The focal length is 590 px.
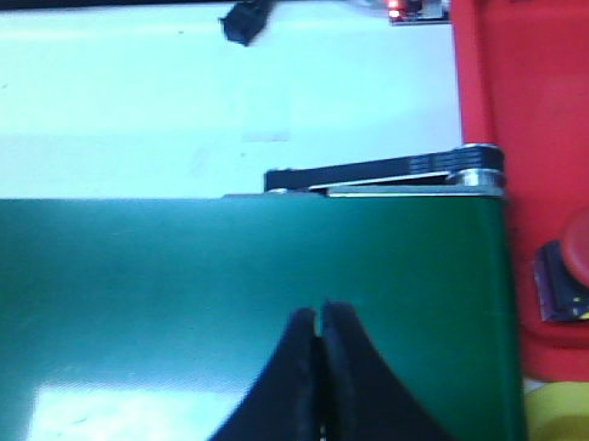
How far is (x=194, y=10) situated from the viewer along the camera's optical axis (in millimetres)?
397

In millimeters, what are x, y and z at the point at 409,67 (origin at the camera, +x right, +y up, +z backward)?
(70, 94, -358)

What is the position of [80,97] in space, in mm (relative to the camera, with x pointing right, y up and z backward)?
(-135, 78, -383)

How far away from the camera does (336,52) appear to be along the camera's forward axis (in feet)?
1.21

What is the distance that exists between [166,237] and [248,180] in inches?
3.52

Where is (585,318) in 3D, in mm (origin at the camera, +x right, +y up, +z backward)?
(134, -45, -272)

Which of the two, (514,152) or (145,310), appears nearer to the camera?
(145,310)

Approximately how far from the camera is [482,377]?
0.23 m

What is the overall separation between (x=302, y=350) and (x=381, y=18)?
320 millimetres

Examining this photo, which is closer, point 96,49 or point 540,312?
point 540,312

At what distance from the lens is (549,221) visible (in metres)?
0.31

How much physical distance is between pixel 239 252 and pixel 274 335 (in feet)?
0.13

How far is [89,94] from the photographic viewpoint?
0.38m

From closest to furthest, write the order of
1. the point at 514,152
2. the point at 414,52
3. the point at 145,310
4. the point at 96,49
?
the point at 145,310, the point at 514,152, the point at 414,52, the point at 96,49

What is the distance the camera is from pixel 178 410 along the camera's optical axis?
0.24m

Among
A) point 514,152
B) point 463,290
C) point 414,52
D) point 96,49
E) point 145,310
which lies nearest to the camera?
point 463,290

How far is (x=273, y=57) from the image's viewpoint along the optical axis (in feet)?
1.23

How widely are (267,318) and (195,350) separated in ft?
0.10

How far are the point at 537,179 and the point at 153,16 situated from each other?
10.45 inches

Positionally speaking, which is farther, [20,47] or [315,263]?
[20,47]

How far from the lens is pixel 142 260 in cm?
26.7

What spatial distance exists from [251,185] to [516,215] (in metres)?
0.15

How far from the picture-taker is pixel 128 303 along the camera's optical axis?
0.859ft
